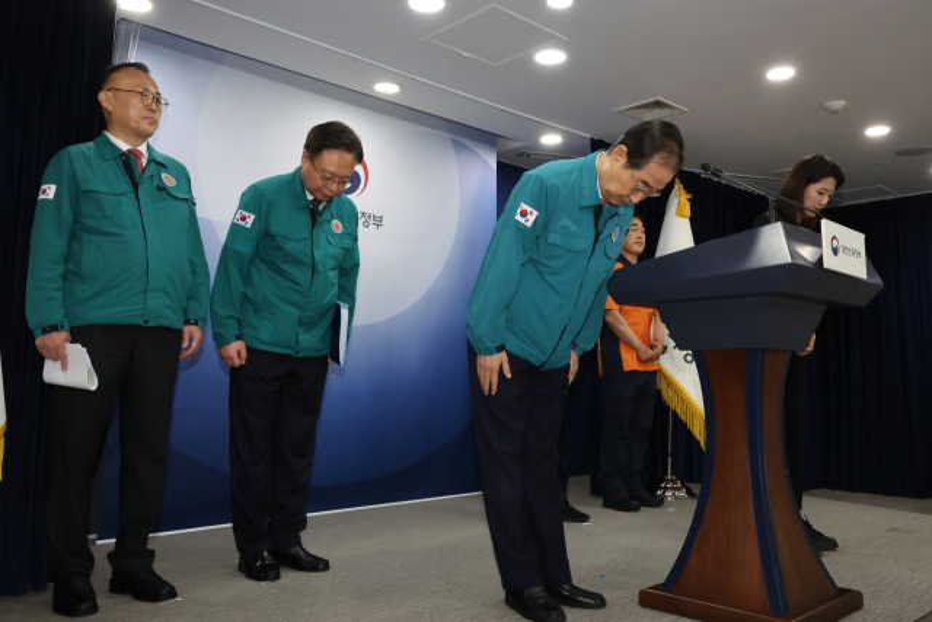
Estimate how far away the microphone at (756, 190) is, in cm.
181.5
